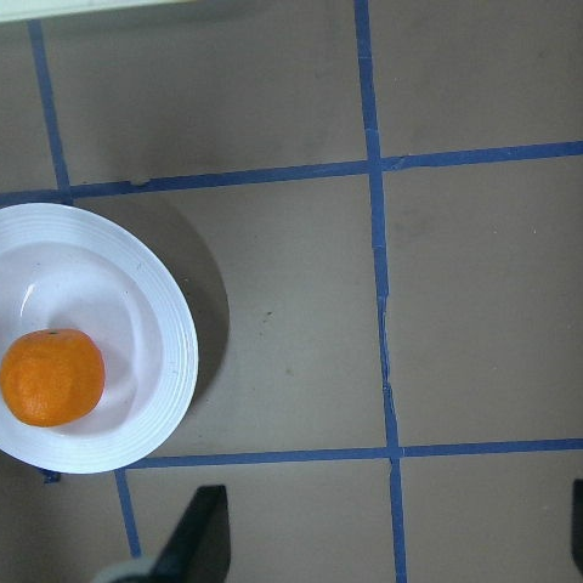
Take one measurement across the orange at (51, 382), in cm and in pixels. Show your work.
True size: about 7.2 cm
Opposite edges: (51, 329), (51, 425)
Apparent size = 425 - 329 = 96 px
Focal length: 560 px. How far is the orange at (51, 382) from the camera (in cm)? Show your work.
Depth = focal length * true size / apparent size = 560 * 7.2 / 96 = 42.0 cm
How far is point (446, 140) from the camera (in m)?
0.417
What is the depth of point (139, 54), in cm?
41.5
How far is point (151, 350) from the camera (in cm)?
45.5
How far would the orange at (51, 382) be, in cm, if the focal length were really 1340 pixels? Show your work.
Depth = focal length * true size / apparent size = 1340 * 7.2 / 96 = 100.5 cm
